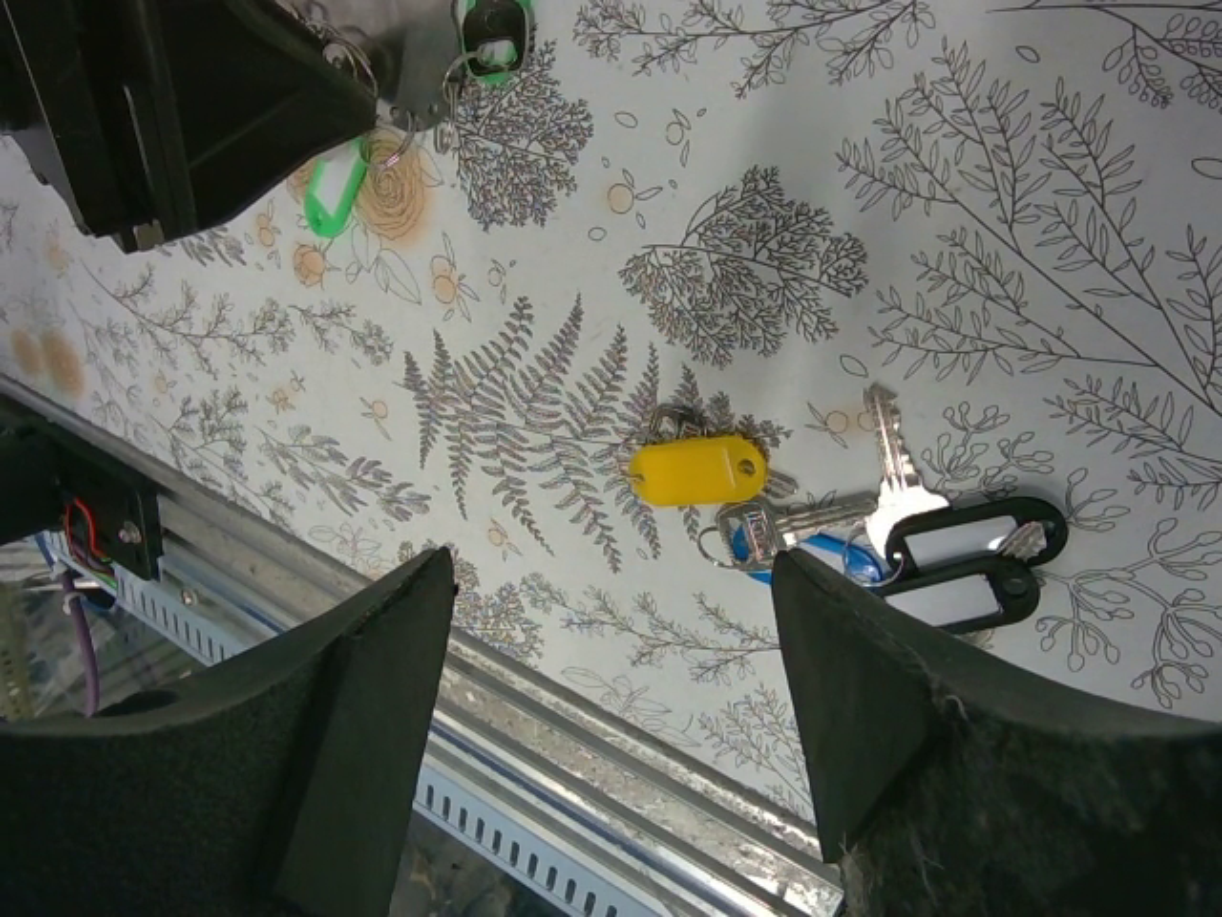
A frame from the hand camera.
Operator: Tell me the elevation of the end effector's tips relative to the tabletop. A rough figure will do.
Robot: I'd estimate 10 cm.
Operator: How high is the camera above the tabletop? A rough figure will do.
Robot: It's 22 cm up.
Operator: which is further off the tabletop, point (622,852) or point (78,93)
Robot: It's point (78,93).
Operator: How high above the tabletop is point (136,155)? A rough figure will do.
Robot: It's 10 cm up.
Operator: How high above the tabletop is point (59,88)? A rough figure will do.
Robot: Its height is 12 cm.
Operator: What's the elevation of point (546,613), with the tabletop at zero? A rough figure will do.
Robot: It's 0 cm up.
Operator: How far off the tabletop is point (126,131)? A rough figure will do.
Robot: It's 10 cm up.
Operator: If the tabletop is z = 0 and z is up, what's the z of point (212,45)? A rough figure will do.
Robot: It's 8 cm up.
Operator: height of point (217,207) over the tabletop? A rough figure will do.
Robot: Its height is 7 cm.
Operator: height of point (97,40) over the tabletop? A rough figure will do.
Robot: Its height is 11 cm.
